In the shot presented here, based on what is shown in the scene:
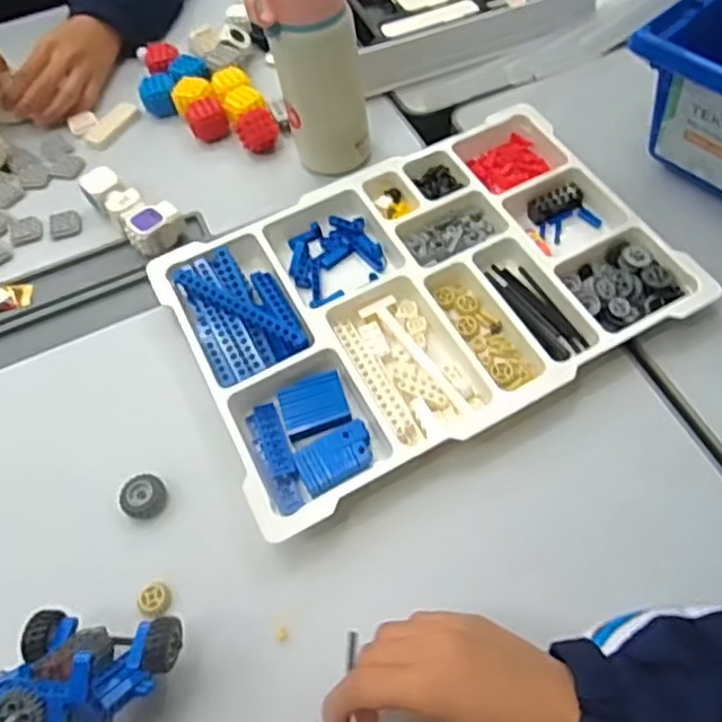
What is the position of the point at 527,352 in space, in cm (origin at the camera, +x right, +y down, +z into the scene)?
(12.5, -0.7, 51.8)

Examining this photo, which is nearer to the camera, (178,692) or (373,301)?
(178,692)

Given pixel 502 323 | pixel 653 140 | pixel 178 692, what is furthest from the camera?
pixel 653 140

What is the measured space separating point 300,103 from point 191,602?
404 millimetres

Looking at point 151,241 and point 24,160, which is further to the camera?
point 24,160

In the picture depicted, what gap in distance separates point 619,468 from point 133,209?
0.46 m

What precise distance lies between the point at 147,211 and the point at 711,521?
50.9 centimetres

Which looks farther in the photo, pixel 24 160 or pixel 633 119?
pixel 24 160

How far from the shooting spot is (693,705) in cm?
35.6

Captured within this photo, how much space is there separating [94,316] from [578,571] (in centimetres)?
44.1

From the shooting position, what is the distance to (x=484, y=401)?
508 millimetres

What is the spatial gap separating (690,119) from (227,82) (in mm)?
448

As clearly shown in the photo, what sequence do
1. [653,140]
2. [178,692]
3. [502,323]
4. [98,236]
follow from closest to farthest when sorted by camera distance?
[178,692], [502,323], [653,140], [98,236]

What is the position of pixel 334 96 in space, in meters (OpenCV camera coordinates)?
(-0.023, -0.234, 0.605)

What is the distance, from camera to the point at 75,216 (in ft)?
2.18

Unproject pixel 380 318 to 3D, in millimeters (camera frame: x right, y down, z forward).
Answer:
(17, -35, 553)

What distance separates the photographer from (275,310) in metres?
0.56

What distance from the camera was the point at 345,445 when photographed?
50.2 centimetres

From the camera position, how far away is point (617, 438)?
1.628ft

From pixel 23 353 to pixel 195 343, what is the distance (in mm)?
163

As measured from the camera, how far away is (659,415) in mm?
496

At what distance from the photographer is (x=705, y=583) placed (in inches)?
17.71

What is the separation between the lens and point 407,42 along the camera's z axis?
68.6 cm
